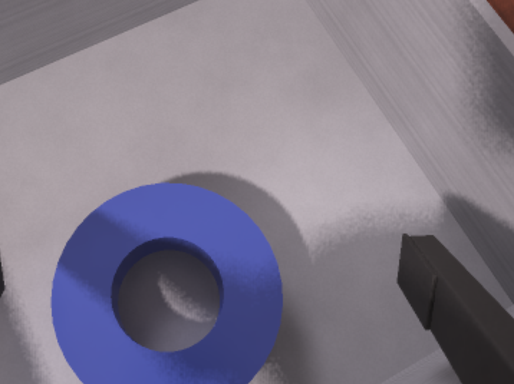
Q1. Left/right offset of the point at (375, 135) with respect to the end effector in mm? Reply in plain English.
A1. I need to move sideways to line up with the point at (375, 135), and the move is 62mm to the right.

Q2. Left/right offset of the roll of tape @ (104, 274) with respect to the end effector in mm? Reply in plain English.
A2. I need to move sideways to line up with the roll of tape @ (104, 274), and the move is 27mm to the left.

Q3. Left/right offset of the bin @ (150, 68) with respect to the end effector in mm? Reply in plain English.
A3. I need to move sideways to line up with the bin @ (150, 68), and the move is 17mm to the left.

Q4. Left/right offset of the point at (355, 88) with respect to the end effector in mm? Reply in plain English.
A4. I need to move sideways to line up with the point at (355, 88), and the move is 57mm to the right.

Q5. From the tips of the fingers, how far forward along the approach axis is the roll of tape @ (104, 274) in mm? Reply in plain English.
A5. The axial distance from the jaws to the roll of tape @ (104, 274) is 21mm.

